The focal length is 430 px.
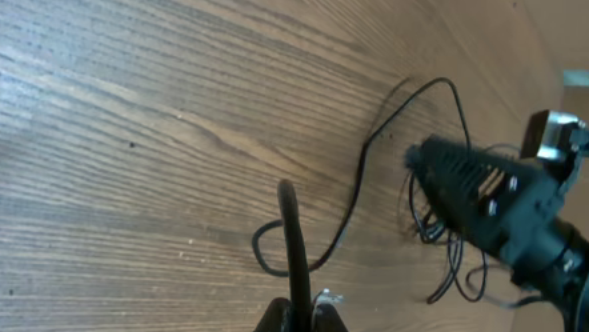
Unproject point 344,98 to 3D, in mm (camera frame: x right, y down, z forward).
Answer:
(47, -64, 406)

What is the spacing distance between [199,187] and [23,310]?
0.12 metres

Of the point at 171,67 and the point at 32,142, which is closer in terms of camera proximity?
the point at 32,142

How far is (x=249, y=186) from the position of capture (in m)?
0.34

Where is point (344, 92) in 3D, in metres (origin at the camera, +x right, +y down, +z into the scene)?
(0.047, -0.069, 0.405)

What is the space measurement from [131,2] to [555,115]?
0.31 meters

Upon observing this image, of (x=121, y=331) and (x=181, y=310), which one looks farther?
(x=181, y=310)

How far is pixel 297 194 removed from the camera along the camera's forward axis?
0.38 metres

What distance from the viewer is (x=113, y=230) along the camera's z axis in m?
0.27

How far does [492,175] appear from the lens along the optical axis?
307mm

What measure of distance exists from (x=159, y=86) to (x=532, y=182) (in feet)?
0.82

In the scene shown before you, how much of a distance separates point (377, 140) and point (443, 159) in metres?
0.16

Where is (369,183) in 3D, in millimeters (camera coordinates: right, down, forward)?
(80, 18, 459)

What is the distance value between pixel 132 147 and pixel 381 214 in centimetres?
29.9

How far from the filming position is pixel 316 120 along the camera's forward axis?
38.3 cm

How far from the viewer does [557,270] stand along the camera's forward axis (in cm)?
31.7

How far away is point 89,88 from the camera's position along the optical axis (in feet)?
0.80

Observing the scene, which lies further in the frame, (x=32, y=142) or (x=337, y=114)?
(x=337, y=114)

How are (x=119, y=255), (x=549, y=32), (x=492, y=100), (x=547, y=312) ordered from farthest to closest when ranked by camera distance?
(x=547, y=312) > (x=549, y=32) > (x=492, y=100) > (x=119, y=255)

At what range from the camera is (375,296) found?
49.9 cm

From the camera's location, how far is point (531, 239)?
302 mm

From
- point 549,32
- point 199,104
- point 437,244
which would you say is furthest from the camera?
point 549,32

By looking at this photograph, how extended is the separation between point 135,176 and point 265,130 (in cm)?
10.9
